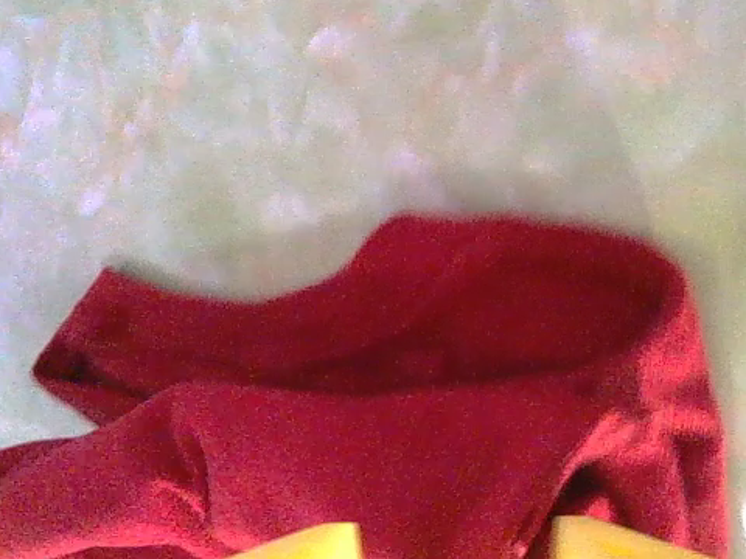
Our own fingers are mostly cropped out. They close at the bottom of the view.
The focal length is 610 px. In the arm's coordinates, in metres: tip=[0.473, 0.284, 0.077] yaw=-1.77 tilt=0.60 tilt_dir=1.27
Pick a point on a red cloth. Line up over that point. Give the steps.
Red cloth: at (495, 376)
Spot straight below the gripper: (527, 469)
Error right in the image ≈ -0.021 m
Error up in the image ≈ 0.003 m
Image right, in the arm's axes = (cos(yaw), sin(yaw)) = (cos(-1.77), sin(-1.77)) = (-0.198, -0.980)
Image up, in the arm's axes = (-sin(yaw), cos(yaw)) = (0.980, -0.198)
Move = error right * image right + error up * image up = -0.021 * (-0.198, -0.980) + 0.003 * (0.980, -0.198) = (0.007, 0.020) m
Goal = tip + move = (0.473, 0.284) + (0.007, 0.020) = (0.480, 0.304) m
Distance to move = sqrt(0.007^2 + 0.020^2) = 0.021 m
Lined up before moving (within 0.02 m)? 0.021 >= 0.02, so no
